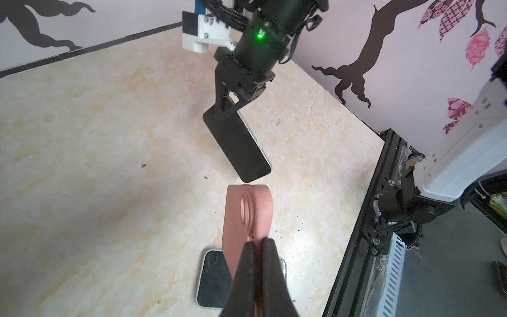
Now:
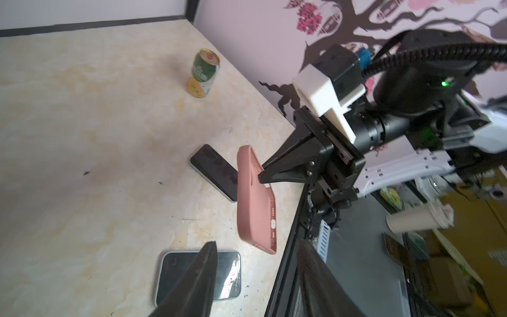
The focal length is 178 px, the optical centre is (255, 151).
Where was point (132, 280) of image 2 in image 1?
[177, 272]
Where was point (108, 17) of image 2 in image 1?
[166, 21]
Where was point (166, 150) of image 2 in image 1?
[212, 144]
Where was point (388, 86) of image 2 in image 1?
moved
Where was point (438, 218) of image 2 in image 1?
out of view
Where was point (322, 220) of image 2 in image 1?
[394, 234]
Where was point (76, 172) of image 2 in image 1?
[136, 165]
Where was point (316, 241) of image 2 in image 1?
[385, 259]
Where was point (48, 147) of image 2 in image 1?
[116, 142]
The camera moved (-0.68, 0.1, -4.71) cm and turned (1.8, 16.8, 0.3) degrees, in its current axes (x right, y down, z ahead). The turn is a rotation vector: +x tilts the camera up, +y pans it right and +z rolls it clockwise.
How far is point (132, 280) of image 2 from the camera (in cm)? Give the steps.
Match in image 1: (177, 272)
Lens distortion: small, but non-square pixels can throw off triangulation
Depth by eye ≈ 27.3 cm
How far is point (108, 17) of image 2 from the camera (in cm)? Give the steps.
Match in image 1: (166, 21)
Lens distortion: small, but non-square pixels can throw off triangulation
Depth by eye ≈ 50.6 cm
